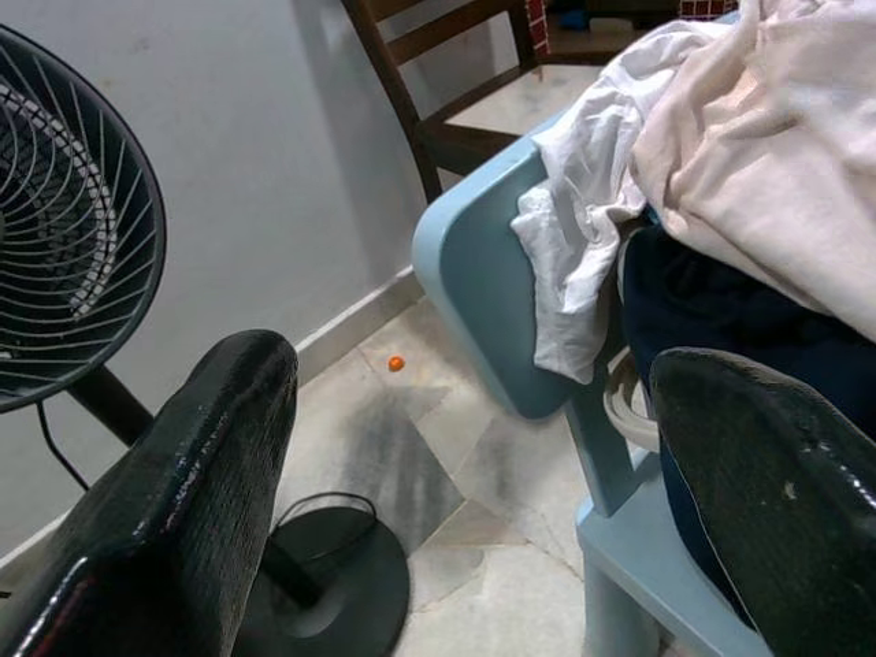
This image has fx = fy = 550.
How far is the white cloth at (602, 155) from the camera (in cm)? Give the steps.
Real size ≈ 20.1 cm
Endpoints: (536, 324), (651, 32)
Apparent size = √((651 − 536)² + (324 − 32)²) = 314 px
Distance from the camera = focal length × real size / apparent size = 550 × 20.1 / 314 = 35.2 cm
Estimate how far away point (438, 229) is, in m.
0.323
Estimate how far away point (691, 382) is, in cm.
8.8
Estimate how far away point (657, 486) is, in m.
0.540
